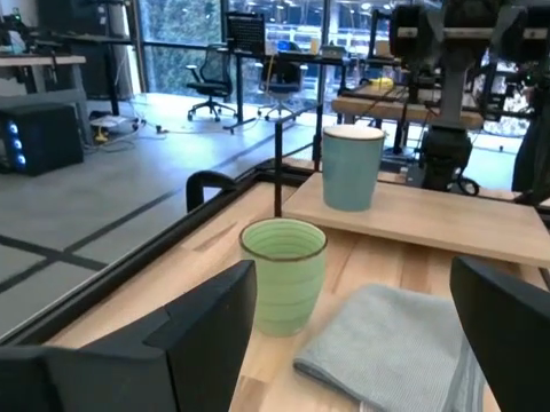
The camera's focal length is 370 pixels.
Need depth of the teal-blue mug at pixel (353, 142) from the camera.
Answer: In camera coordinates, the teal-blue mug at pixel (353, 142) has a depth of 51.9 centimetres.
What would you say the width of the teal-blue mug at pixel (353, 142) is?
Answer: The real-world width of the teal-blue mug at pixel (353, 142) is close to 8.3 centimetres.
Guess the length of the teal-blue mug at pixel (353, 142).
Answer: The physical length of the teal-blue mug at pixel (353, 142) comes to roughly 13.0 centimetres.
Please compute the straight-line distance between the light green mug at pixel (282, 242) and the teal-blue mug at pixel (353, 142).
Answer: The Euclidean distance from the light green mug at pixel (282, 242) to the teal-blue mug at pixel (353, 142) measures 19.2 centimetres.
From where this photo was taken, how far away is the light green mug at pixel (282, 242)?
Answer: Relative to the camera, the light green mug at pixel (282, 242) sits at a depth of 40.8 centimetres.
